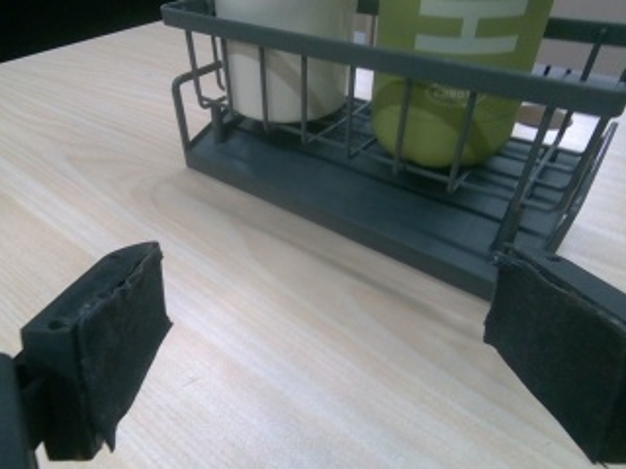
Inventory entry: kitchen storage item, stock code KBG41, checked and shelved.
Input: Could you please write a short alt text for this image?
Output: Gripper fingers in front of a grey wire rack holding green and cream containers.
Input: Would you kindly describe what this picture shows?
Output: A dark grey wire rack holding a green container and a cream-coloured container stands on a light wood-grain surface, with two black gripper fingers in the foreground.
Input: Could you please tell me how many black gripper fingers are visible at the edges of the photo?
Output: Two gripper fingers
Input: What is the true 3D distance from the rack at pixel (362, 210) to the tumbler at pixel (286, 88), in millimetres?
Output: Close to 78 millimeters.
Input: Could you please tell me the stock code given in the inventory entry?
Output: KBG41
